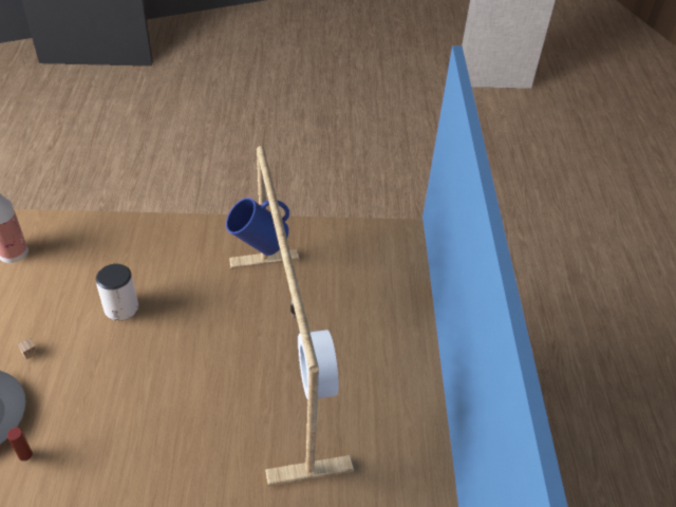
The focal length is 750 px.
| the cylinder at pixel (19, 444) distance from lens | 1.33 m |
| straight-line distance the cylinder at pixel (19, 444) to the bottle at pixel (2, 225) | 0.53 m |
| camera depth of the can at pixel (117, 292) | 1.54 m |
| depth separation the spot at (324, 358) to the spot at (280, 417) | 0.24 m |
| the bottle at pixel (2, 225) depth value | 1.63 m |
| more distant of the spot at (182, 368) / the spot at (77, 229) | the spot at (77, 229) |
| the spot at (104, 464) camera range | 1.38 m |
